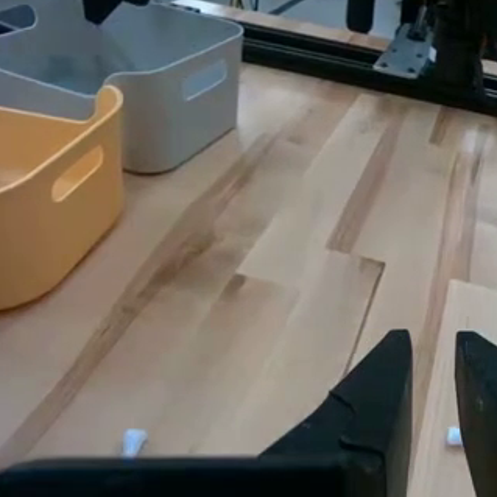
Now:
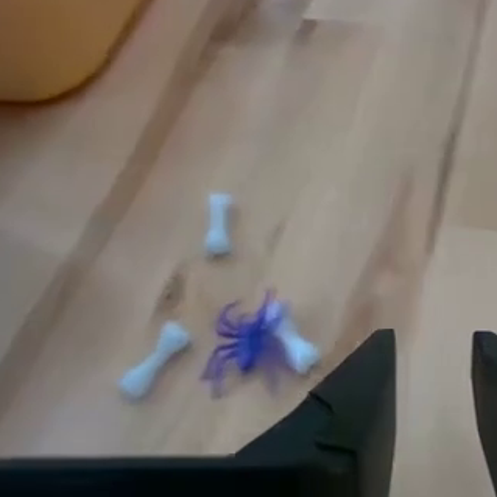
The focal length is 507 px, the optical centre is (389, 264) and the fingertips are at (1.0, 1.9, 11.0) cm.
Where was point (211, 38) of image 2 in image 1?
[151, 280]
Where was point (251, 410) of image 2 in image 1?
out of view
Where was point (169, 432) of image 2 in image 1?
out of view
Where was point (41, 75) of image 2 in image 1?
[0, 291]
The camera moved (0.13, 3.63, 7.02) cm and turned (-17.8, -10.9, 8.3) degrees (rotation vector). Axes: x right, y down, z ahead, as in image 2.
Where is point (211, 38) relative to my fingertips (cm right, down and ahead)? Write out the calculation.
Match in image 1: (151, 280)
Lens distortion: small
Without the rotation = (151, 280) rotated by (17.8, 10.9, -8.3) degrees = (249, 150)
Shift in y = 150 - 38 = 112 px
Pixels from centre = 150 - 264 = -114 px
Depth = (focal length * move down - pixels from centre * move ahead) / shift = (507 * 3.63 - (-114) * 7.02) / 112 = (1840.41 - (-800.28)) / 112 = 2640.69 / 112 = 23.6 cm
Right of the camera ≈ -8.4 cm
Down from the camera ≈ -10.7 cm
From the fingertips = (right, down, depth) - fingertips = (-8.4, -10.7, 23.6) - (1.0, 1.9, 11.0) = (-9.4, -12.6, 12.6) cm
Would closing now pinch that exact spot? no
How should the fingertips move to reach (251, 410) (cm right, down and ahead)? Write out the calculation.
Match in image 1: out of view, so can't triangulate
Depth ≈ 14.7 cm
Right of the camera = (x - centre x) * depth / focal length = (251 - 389) * 14.7 / 507 = -4.0 cm
Down from the camera = (y - centre y) * depth / focal length = (410 - 264) * 14.7 / 507 = 4.2 cm
From the fingertips = (right, down, depth) - fingertips = (-4.0, 4.2, 14.7) - (1.0, 1.9, 11.0) = (-5.0, 2.3, 3.7) cm
Would closing now pinch that exact spot? no
